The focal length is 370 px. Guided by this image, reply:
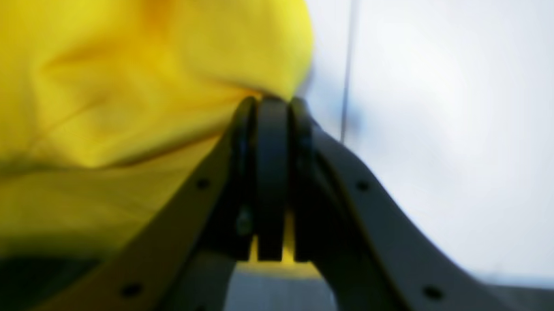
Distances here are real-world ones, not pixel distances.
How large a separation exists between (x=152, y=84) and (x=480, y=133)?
0.428 ft

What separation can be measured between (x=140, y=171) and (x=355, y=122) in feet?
0.285

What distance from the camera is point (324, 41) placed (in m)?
0.146

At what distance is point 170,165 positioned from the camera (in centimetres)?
12.6

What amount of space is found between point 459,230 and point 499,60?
0.076m

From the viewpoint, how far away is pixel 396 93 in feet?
0.496

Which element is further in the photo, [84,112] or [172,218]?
[84,112]

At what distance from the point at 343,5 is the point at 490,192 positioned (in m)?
0.104

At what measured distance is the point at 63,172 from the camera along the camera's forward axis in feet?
0.421

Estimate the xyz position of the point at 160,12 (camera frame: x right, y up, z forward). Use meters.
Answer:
(-0.036, 0.044, 0.115)

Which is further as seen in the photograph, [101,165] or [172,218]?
[101,165]

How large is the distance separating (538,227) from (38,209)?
206 mm

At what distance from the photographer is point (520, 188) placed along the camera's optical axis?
16.3 centimetres

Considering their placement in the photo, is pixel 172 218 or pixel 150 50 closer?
pixel 172 218

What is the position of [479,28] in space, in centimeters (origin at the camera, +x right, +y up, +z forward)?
(7.6, 4.8, 13.9)

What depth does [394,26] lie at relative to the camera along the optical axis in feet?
0.465

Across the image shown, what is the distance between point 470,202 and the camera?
0.166 m

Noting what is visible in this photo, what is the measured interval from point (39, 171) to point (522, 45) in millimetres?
182

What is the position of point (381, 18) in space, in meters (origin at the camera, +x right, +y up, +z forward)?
(0.040, 0.052, 0.141)

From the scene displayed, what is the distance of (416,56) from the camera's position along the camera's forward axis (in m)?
0.145

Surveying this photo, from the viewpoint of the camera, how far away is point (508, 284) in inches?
6.99
